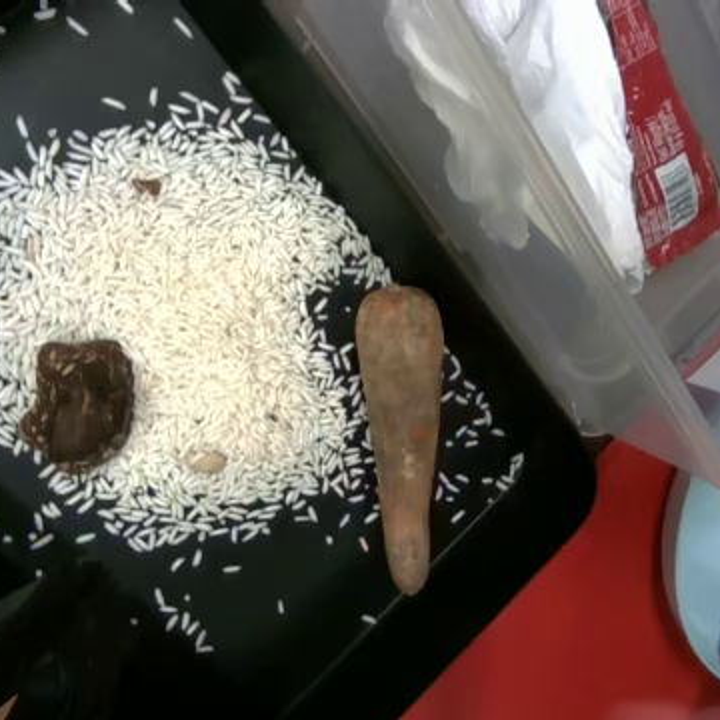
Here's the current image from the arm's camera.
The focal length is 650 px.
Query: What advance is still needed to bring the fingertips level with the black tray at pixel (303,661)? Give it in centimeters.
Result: 11.1 centimeters.
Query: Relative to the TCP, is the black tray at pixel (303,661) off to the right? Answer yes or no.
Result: No.
